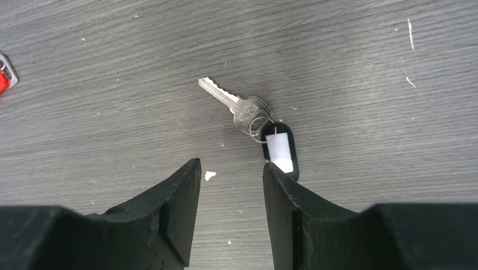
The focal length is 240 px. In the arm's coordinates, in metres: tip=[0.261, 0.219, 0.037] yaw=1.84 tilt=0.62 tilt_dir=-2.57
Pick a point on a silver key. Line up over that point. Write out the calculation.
Silver key: at (249, 109)
Going straight down, the gripper lands at: (239, 153)
Offset right in the picture: about 0.007 m
Offset up in the picture: about 0.032 m
Picture right, in the arm's axes = (cos(yaw), sin(yaw)) = (cos(1.84), sin(1.84)) = (-0.266, 0.964)
Picture up, in the arm's axes = (-sin(yaw), cos(yaw)) = (-0.964, -0.266)
Move = offset right * picture right + offset up * picture up = 0.007 * (-0.266, 0.964) + 0.032 * (-0.964, -0.266) = (-0.033, -0.002) m
Goal = tip + move = (0.261, 0.219) + (-0.033, -0.002) = (0.228, 0.217) m
Length of the move = sqrt((-0.033)^2 + (-0.002)^2) = 0.033 m
Lined up before the move (within 0.02 m)? 0.033 >= 0.02, so no
